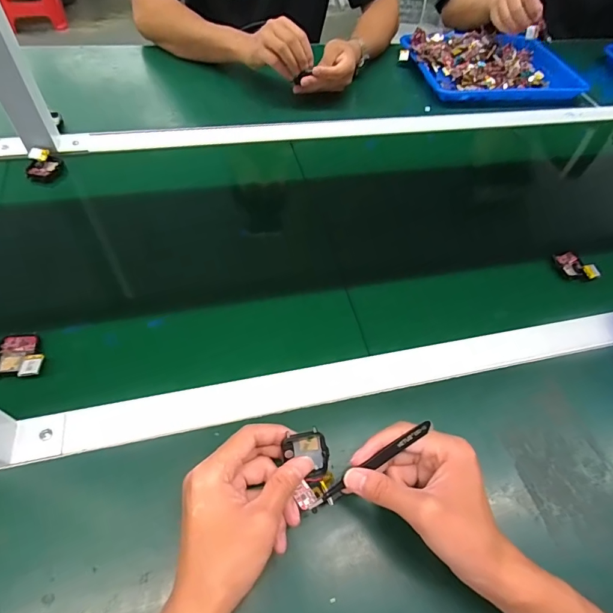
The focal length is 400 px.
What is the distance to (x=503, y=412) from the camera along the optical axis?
1.337ft

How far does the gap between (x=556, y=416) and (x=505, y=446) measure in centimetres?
7.1

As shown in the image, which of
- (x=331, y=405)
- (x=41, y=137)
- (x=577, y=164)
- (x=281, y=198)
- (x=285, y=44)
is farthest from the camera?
(x=577, y=164)

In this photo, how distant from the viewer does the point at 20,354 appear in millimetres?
401

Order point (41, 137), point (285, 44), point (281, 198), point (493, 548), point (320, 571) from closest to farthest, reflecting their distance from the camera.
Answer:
1. point (493, 548)
2. point (320, 571)
3. point (41, 137)
4. point (285, 44)
5. point (281, 198)

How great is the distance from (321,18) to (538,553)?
1.035 meters

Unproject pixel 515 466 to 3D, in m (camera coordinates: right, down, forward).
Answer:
(0.200, 0.153, 0.384)

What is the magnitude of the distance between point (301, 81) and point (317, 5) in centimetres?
32.8

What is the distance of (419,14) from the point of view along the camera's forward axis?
190.3 centimetres

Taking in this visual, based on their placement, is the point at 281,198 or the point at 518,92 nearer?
the point at 518,92

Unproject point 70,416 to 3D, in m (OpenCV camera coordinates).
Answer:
(-0.221, 0.103, 0.376)

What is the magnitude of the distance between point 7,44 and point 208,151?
0.719 m

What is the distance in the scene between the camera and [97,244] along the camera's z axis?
0.729 metres

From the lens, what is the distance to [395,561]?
0.333 meters

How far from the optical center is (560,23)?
101.0 centimetres

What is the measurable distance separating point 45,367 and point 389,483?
34.4 centimetres

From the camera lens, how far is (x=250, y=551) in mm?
271

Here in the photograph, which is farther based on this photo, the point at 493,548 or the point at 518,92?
the point at 518,92

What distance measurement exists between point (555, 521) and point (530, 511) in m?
0.022

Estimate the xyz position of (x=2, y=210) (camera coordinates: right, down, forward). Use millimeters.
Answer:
(-405, -128, 535)

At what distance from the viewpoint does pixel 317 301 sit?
49.9 cm

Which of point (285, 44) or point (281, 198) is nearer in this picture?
point (285, 44)

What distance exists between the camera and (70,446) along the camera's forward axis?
36.0 cm
